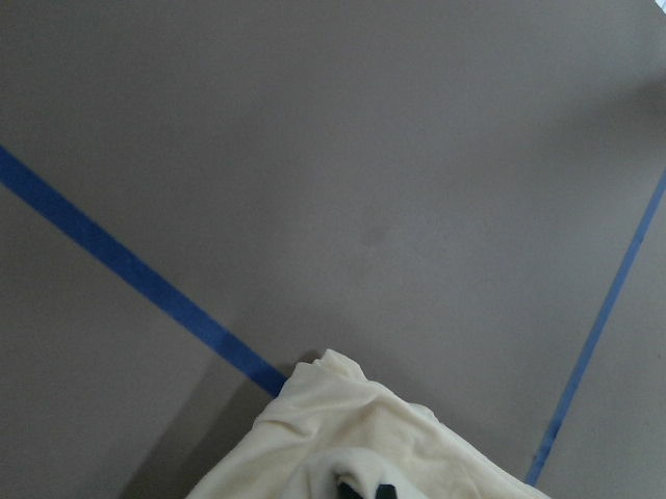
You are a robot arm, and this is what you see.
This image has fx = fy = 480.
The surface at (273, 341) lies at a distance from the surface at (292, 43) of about 5.5 inches.
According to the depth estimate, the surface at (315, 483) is 6.5 inches from the camera.
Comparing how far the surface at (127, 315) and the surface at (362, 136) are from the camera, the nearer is the surface at (127, 315).
